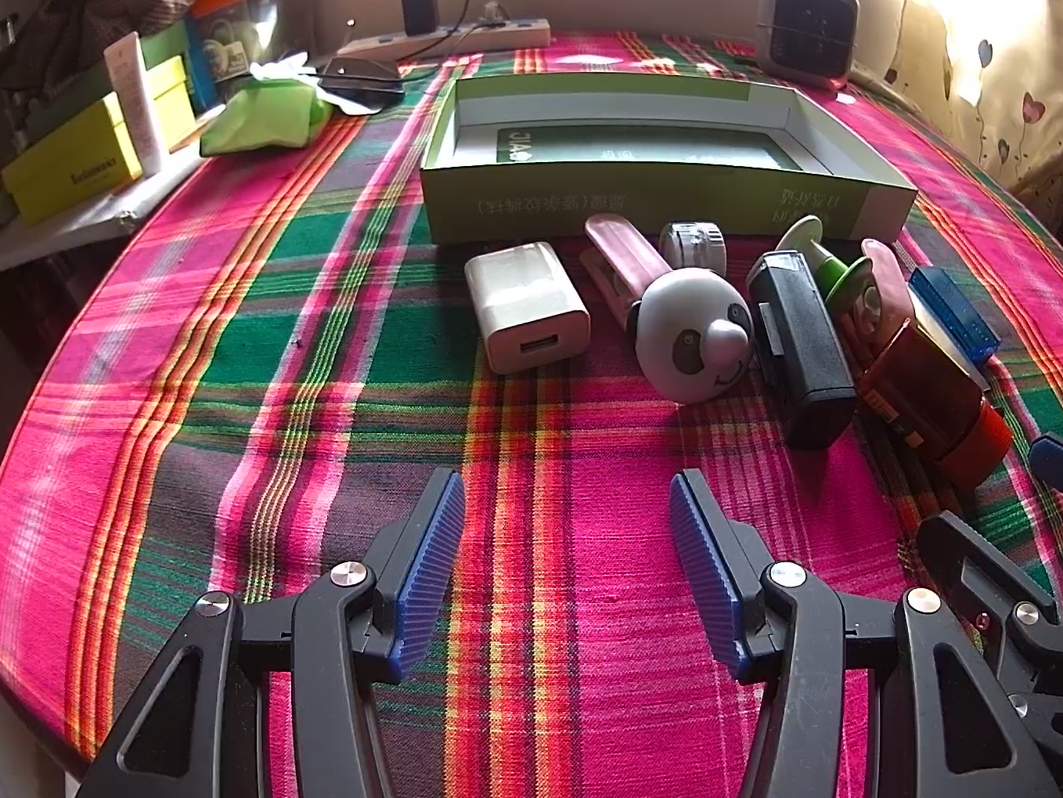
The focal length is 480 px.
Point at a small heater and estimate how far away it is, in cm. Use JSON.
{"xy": [808, 17], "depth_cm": 38.0}
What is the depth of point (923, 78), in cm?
50.4
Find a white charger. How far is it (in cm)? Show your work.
Position in the image: (529, 310)
Endpoints: (477, 319), (577, 292)
Size in the image = sqrt((577 - 477)^2 + (319 - 292)^2) = 104 px
True size: about 3.2 cm
Distance = focal length * true size / size in the image = 480 * 3.2 / 104 = 14.8 cm
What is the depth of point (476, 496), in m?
0.127
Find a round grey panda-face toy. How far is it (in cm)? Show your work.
Position in the image: (694, 328)
Endpoints: (691, 268), (697, 401)
Size in the image = sqrt((697 - 691)^2 + (401 - 268)^2) = 133 px
True size: about 4.1 cm
Distance = focal length * true size / size in the image = 480 * 4.1 / 133 = 14.8 cm
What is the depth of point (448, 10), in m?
0.558
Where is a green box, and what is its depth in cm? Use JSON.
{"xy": [769, 169], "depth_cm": 18.0}
